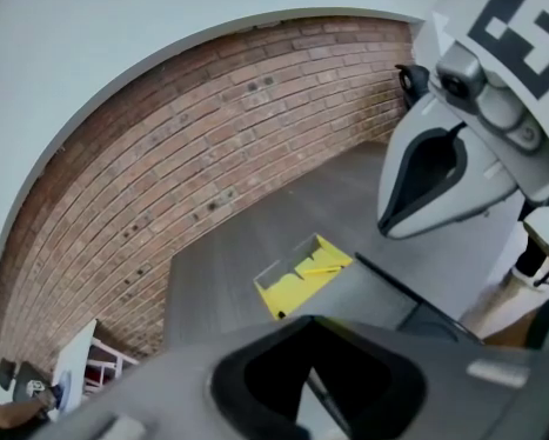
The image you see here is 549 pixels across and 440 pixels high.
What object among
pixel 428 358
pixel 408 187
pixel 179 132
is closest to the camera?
pixel 428 358

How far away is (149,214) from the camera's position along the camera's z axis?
2.245 feet

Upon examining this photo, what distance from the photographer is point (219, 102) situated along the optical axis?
0.600 meters

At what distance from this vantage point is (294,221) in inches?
22.68

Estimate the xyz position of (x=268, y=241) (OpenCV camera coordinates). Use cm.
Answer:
(-1.9, 6.8, 55.6)

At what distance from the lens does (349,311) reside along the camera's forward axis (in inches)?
9.20

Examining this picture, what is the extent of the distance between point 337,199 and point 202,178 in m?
0.528

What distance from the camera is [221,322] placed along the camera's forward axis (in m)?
0.395

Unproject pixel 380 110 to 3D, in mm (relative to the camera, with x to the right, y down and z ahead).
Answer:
(568, -630, 800)

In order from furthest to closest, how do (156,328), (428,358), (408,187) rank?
(156,328)
(408,187)
(428,358)

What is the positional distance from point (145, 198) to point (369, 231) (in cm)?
80.9

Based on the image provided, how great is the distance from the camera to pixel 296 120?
28.16 inches

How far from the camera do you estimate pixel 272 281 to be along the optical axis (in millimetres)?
411

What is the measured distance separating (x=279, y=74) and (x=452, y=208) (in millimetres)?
793

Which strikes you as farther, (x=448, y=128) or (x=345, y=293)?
(x=345, y=293)

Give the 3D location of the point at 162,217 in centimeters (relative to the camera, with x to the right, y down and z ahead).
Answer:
(-47.3, -1.6, 70.7)

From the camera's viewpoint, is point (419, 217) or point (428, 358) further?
point (419, 217)

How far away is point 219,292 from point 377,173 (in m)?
0.667

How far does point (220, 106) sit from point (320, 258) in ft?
2.096

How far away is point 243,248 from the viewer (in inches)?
23.04

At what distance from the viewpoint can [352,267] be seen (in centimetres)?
29.0

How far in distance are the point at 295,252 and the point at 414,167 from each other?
32.6cm

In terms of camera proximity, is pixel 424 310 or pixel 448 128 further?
pixel 424 310
